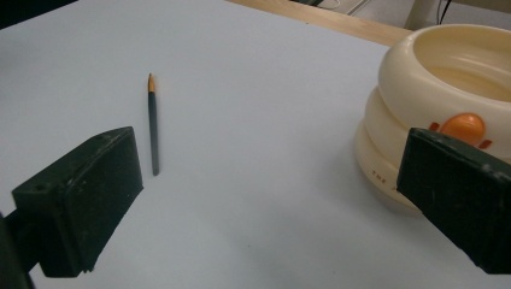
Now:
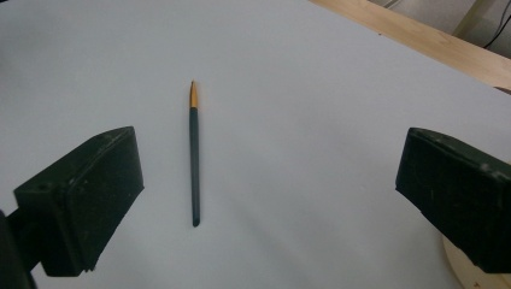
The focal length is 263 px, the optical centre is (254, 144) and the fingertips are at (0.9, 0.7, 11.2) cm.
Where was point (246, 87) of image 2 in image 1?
[196, 74]
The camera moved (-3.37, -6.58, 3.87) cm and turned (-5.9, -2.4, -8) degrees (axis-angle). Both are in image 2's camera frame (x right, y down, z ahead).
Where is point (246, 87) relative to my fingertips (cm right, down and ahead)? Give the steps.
In image 1: (196, 74)
Lens distortion: small
Corrected for the turn = (196, 74) rotated by (5.9, 2.4, 8) degrees = (218, 38)
Shift in y = 38 − 87 = -49 px
Pixels from centre = 38 − 144 = -106 px
Depth = (focal length × move down − pixels from centre × move ahead) ÷ shift = (263 × (-6.58) − (-106) × 3.87) ÷ (-49) = (-1730.54 − (-410.22)) ÷ (-49) = -1320.32 ÷ (-49) = 26.9 cm
Right of the camera = (x − centre x) × depth ÷ focal length = (246 − 254) × 26.9 ÷ 263 = -0.8 cm
Down from the camera = (y − centre y) × depth ÷ focal length = (87 − 144) × 26.9 ÷ 263 = -5.8 cm
Offset = (right, down, depth) − fingertips = (-0.8, -5.8, 26.9) − (0.9, 0.7, 11.2) = (-1.7, -6.5, 15.7) cm
Between the fingers? no
